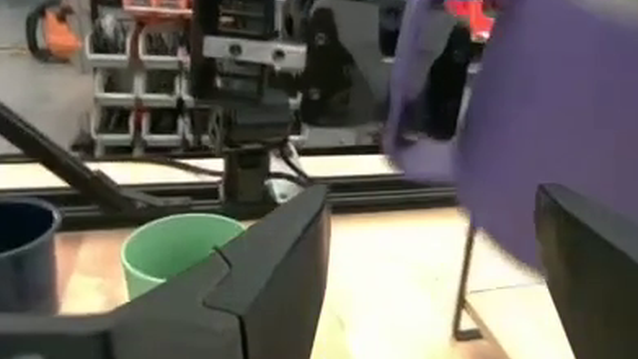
- If the gripper moved a little to the right in this view, would it get closer to the green cup?
1. no
2. yes
- 1
- Was the camera aimed too far left to have the green cup centred?
1. yes
2. no
- 2
